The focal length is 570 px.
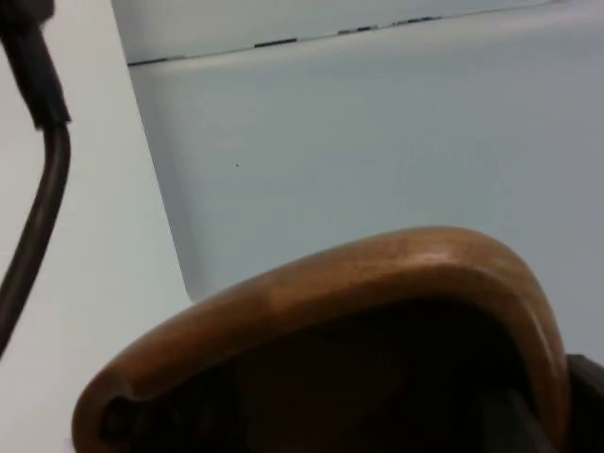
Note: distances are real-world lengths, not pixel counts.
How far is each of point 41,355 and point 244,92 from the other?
0.298 metres

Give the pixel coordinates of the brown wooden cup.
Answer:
(377, 312)

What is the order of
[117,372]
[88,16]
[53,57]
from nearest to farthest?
[117,372]
[53,57]
[88,16]

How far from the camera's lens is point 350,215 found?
1.907 ft

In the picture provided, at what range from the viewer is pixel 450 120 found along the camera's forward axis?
52.3 cm

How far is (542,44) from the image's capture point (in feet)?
1.595

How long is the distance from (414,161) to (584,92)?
0.151 meters

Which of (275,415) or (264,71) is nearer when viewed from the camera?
(275,415)

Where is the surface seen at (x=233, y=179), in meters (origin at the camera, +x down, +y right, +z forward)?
(-0.066, -0.071, 0.603)

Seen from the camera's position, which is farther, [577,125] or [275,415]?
[577,125]

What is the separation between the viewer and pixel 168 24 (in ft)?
1.821

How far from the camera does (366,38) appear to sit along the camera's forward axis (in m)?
0.516

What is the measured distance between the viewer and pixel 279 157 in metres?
0.578

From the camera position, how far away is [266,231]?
617 mm

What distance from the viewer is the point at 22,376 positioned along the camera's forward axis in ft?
1.398

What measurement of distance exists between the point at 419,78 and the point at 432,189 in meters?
0.103

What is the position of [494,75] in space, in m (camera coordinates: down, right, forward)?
(-0.145, 0.168, 0.502)

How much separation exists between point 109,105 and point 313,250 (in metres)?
0.245
